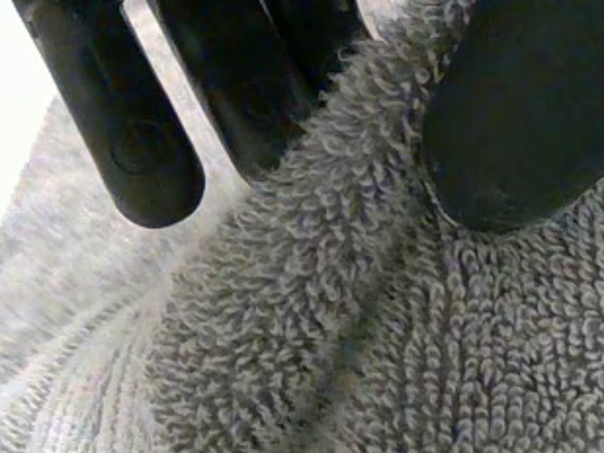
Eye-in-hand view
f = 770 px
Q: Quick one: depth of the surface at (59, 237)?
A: around 282 mm
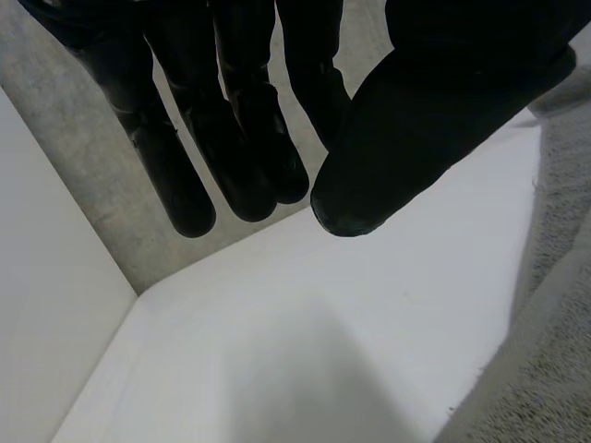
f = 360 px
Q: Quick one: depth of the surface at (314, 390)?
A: around 212 mm
